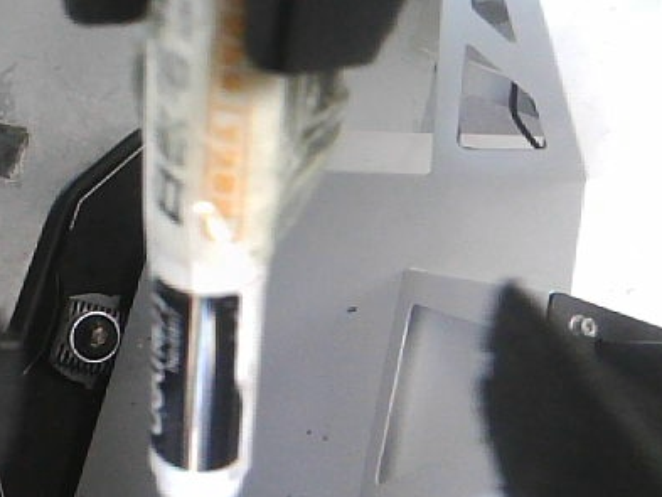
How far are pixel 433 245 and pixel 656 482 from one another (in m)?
0.444

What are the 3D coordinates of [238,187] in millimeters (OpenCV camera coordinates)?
(-11, -7, 97)

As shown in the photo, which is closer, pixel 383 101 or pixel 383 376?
pixel 383 376

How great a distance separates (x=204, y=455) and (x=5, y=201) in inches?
35.23

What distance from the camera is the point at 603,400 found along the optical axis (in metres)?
0.097

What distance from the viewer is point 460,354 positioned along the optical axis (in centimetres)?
47.6

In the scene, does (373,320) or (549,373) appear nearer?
(549,373)

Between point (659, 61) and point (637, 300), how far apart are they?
12.6 cm

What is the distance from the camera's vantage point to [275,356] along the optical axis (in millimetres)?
613

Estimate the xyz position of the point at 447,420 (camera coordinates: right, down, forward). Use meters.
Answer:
(0.062, 0.093, 0.470)

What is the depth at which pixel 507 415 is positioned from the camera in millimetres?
119

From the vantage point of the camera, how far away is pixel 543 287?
0.456 m

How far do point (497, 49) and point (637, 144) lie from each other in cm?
9.1

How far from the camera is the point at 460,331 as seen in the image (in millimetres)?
478

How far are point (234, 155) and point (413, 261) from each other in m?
0.447

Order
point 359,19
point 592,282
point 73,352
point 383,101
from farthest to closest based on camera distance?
point 383,101 → point 73,352 → point 592,282 → point 359,19

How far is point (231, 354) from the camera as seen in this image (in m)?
0.108

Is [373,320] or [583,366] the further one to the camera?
[373,320]

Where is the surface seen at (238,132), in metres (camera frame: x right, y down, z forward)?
(-0.011, -0.013, 0.095)

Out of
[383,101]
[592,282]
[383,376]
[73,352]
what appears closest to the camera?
[592,282]

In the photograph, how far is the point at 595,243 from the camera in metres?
0.451

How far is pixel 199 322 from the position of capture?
10.4 cm
